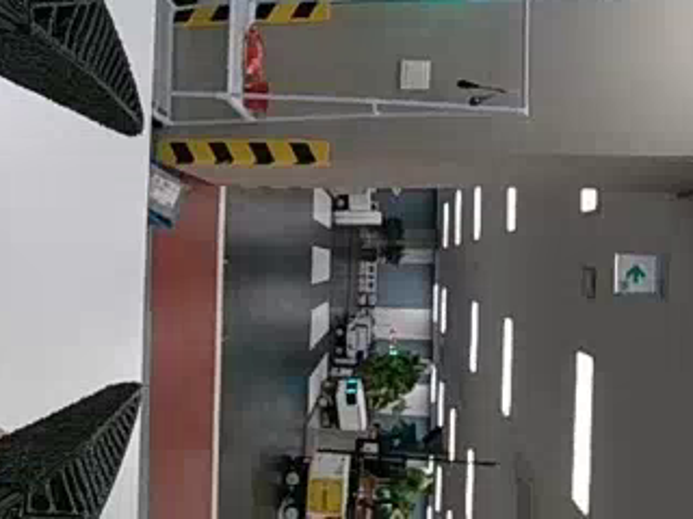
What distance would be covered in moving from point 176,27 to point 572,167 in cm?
192.5

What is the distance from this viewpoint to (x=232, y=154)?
6.921ft

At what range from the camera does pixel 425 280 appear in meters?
11.411

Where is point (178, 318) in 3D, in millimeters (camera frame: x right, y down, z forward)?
(-928, 330, 2564)

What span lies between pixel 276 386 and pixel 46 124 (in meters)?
4.696

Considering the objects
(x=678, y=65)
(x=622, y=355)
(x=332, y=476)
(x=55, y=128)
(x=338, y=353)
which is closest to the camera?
(x=55, y=128)

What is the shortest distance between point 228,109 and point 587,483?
12.538ft

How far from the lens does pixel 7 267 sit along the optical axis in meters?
0.326

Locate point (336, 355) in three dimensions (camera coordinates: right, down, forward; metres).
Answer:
(-0.202, 1.952, 9.509)

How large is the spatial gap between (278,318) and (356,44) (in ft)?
10.705

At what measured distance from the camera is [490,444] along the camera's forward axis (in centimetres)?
709.5

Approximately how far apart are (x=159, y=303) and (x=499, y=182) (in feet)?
6.242

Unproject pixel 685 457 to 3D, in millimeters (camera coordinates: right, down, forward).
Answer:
(1827, 1071, 2567)

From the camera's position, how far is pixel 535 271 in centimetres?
524.2

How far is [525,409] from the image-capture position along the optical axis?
5.486 m

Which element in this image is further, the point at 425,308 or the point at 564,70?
the point at 425,308

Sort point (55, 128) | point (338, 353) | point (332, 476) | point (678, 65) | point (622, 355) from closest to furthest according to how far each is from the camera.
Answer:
point (55, 128), point (678, 65), point (622, 355), point (332, 476), point (338, 353)

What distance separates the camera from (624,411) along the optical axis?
10.532 feet

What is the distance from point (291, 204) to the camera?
208.09 inches

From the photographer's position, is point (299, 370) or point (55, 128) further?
point (299, 370)

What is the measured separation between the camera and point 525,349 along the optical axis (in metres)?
5.575

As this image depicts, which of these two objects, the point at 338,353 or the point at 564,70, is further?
the point at 338,353

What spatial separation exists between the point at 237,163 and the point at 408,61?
2.869 ft
